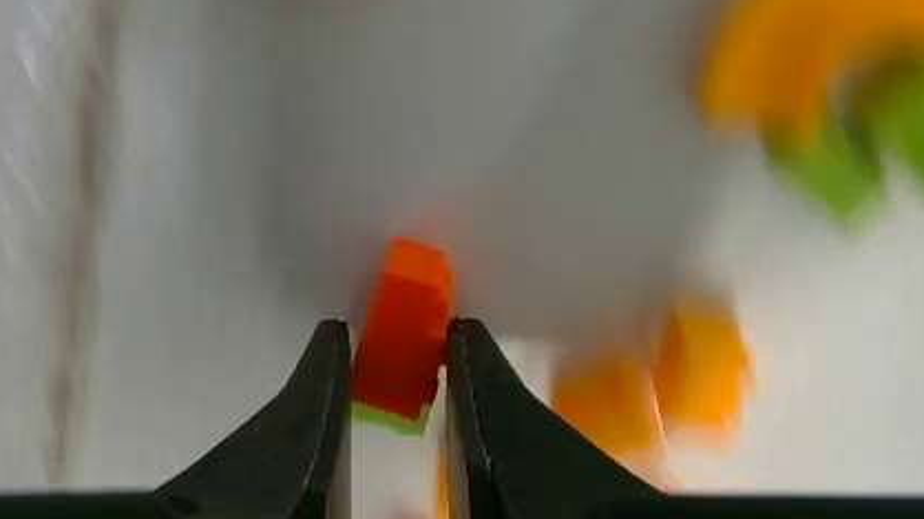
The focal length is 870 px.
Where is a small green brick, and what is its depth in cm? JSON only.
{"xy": [836, 168], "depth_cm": 13.0}
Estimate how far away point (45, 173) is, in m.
0.148
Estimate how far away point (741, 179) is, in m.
0.138
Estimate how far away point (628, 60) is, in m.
0.134
